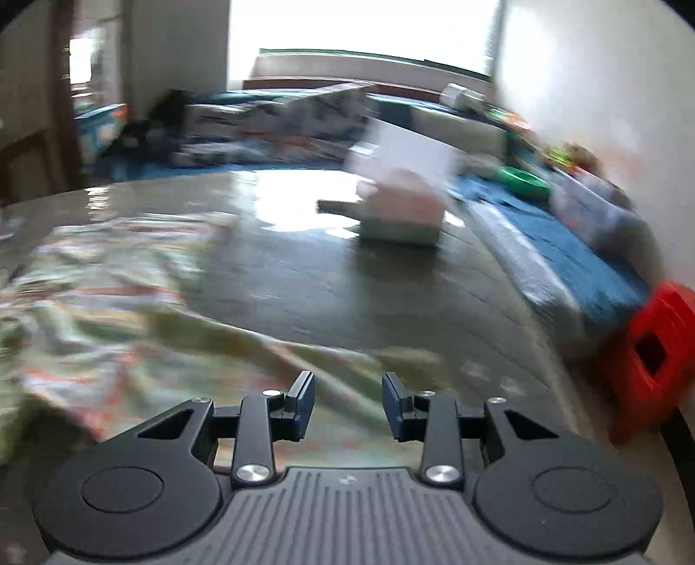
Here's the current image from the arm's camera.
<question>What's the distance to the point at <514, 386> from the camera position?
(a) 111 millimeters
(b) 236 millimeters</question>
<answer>(b) 236 millimeters</answer>
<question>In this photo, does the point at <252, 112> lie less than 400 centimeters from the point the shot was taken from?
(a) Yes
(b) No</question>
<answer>(a) Yes</answer>
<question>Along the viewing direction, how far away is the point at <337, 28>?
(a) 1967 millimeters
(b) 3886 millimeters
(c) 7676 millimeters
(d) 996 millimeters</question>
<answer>(a) 1967 millimeters</answer>
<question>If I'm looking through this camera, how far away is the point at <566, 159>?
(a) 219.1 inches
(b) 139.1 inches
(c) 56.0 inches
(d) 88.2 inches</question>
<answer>(c) 56.0 inches</answer>
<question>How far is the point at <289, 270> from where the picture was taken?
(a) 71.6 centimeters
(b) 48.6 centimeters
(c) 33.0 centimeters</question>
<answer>(c) 33.0 centimeters</answer>
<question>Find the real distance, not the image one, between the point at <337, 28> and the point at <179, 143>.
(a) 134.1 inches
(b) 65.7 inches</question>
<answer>(b) 65.7 inches</answer>
